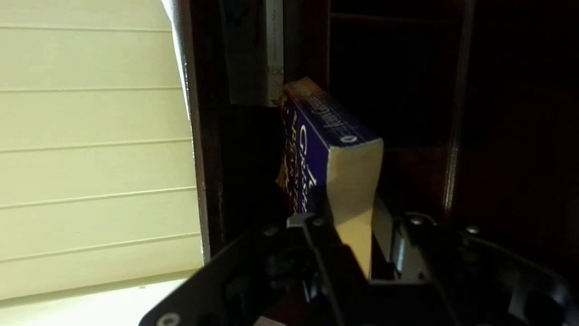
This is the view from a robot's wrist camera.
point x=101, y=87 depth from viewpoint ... 49.1 cm
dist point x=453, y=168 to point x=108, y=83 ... 47.9 cm
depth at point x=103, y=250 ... 53.7 cm
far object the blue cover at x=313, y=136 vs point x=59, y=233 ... Point x=59, y=233
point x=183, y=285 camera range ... 9.2 cm
